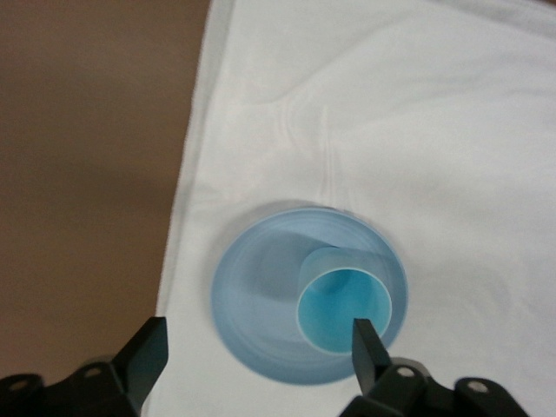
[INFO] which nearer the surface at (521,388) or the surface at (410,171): surface at (410,171)
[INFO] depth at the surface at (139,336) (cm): 13.1
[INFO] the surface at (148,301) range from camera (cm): 36.5
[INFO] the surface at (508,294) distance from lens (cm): 35.9
